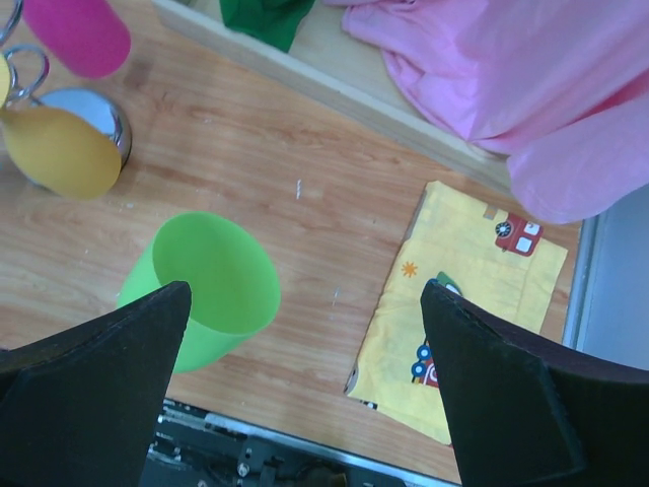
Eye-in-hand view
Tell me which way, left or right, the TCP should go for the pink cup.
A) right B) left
B
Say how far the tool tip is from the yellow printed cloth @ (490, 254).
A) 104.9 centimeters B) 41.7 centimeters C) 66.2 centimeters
B
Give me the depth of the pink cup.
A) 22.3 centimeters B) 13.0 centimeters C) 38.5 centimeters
C
